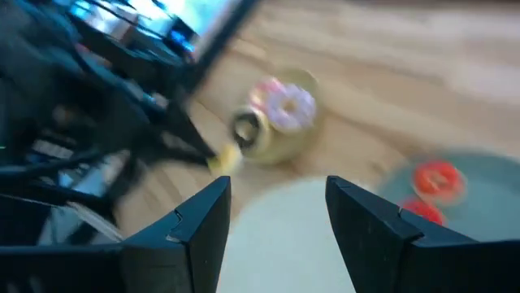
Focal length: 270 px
**How much more must the gripper move forward for its fingers to be level with the purple-white donut?**
around 32.9 cm

**Within 3.1 cm, is the end effector aimed at the purple-white donut?**
no

